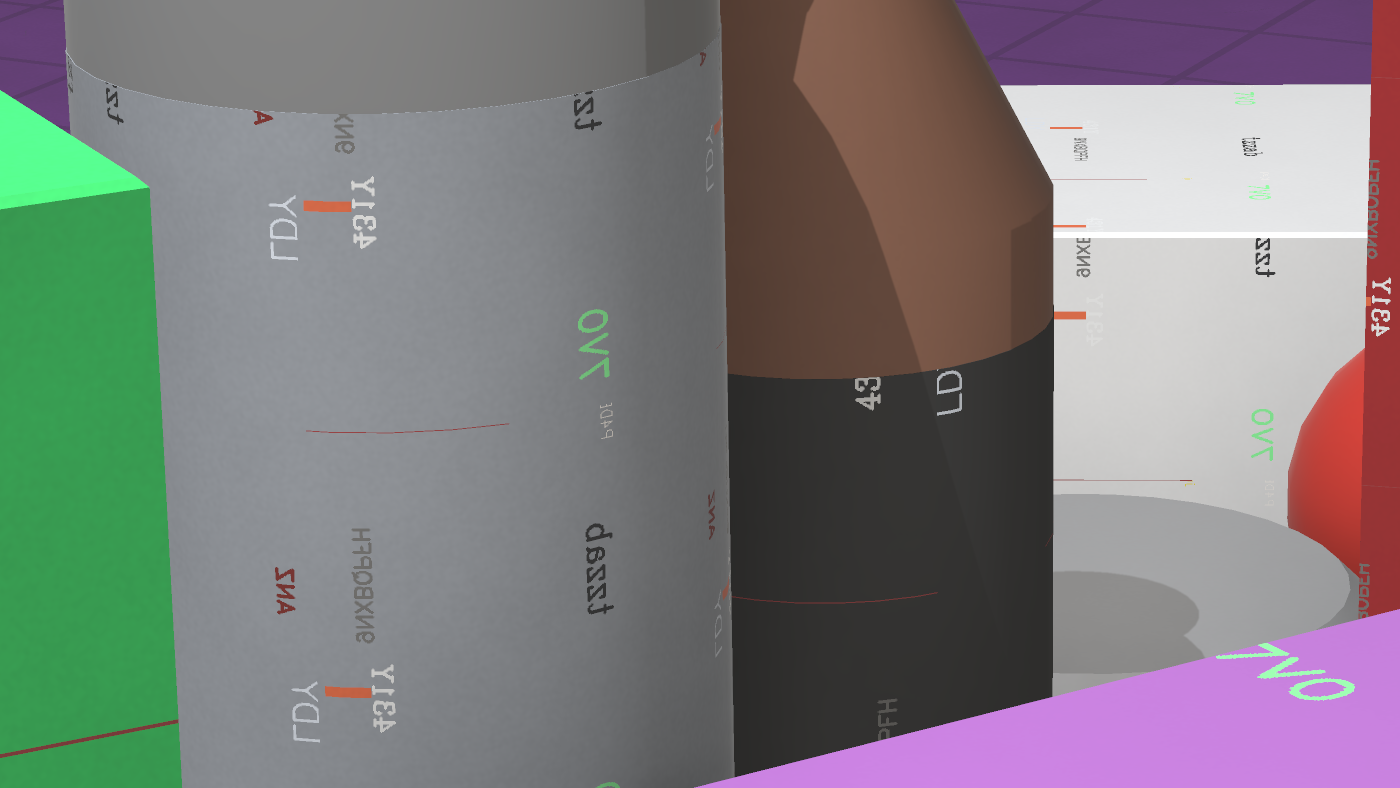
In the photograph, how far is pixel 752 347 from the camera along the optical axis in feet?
2.050

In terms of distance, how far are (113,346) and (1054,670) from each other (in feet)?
1.021

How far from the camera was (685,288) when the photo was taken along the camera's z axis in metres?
0.573

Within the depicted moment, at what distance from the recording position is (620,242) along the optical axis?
56.1 centimetres

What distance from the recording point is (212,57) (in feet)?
1.799

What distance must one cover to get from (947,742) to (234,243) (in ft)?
0.347

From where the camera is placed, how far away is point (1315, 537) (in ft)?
2.521

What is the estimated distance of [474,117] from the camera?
548 millimetres

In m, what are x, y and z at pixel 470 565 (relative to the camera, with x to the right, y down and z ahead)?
(-0.026, 0.019, 0.563)

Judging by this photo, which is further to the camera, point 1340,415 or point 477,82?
point 1340,415

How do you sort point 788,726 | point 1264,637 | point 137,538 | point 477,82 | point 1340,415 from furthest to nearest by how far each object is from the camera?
point 1340,415, point 1264,637, point 788,726, point 477,82, point 137,538

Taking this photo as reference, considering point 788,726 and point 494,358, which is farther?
point 788,726

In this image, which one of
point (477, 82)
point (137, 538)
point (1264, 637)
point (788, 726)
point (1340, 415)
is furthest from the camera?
point (1340, 415)

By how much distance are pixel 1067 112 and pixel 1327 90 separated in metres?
0.050

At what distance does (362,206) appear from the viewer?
1.801ft

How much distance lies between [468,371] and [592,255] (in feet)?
0.063

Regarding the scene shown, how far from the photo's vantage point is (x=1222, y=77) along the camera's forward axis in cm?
115.6

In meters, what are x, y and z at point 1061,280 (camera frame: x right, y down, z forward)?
(0.060, -0.019, 0.825)

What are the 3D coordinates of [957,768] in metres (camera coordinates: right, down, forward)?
(0.030, 0.044, 0.582)

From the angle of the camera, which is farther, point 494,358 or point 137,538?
point 494,358

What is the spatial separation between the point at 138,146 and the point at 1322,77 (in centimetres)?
63.1

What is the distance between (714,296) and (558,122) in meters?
0.039

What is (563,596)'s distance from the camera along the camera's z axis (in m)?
0.568
